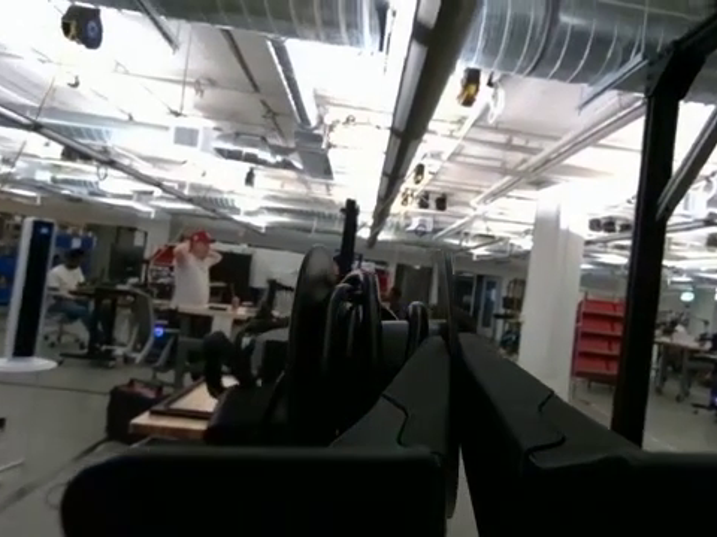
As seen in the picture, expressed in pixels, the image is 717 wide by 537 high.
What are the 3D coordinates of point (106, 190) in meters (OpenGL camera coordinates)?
(-2.742, 0.860, -5.588)

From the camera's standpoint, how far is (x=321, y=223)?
18.261ft

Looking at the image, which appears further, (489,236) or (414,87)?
(489,236)

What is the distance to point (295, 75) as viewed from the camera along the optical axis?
11.570 feet

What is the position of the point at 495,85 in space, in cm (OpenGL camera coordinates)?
(94.9, 127.0, -327.7)

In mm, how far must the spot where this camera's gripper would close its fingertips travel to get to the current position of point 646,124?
686

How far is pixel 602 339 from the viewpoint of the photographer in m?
5.176

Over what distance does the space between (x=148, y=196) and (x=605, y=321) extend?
5.325m

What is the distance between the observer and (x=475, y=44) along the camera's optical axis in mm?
2392

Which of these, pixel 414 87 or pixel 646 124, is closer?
pixel 646 124

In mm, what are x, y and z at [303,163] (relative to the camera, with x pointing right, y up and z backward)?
(-566, 1119, -5239)

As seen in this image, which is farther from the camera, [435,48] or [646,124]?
[435,48]

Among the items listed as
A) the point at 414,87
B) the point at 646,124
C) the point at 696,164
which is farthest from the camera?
the point at 414,87

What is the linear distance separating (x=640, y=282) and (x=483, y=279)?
16.539ft

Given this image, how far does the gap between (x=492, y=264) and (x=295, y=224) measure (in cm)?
231.9

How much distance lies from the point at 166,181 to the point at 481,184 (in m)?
3.454

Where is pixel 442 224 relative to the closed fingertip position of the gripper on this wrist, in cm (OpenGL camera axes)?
(95.6, 52.6, -540.1)

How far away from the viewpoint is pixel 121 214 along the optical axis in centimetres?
552.2

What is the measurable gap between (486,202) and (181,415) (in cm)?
396.8

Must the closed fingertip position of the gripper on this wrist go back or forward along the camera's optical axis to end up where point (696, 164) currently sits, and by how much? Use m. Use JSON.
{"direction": "forward", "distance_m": 0.456}

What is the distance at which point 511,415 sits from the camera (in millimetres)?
66

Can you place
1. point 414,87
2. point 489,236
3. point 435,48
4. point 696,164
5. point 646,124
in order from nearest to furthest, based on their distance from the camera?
1. point 696,164
2. point 646,124
3. point 435,48
4. point 414,87
5. point 489,236

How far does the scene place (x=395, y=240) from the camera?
5635mm

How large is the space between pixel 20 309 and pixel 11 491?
116.0 cm

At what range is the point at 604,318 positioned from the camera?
5.191 m

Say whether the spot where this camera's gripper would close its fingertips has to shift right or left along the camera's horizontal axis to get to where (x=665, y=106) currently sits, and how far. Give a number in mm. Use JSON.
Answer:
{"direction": "right", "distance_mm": 396}

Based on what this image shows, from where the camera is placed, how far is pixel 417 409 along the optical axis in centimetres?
6.8
